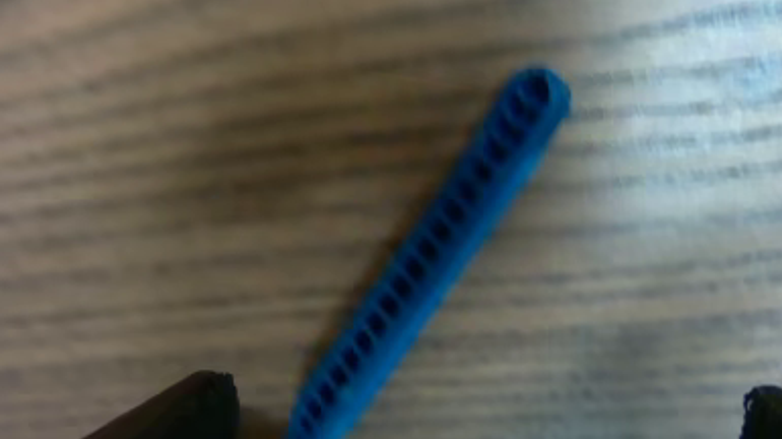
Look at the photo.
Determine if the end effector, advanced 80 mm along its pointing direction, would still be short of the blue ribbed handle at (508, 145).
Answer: No
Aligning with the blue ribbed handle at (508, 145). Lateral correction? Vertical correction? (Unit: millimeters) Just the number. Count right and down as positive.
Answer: [5, -24]
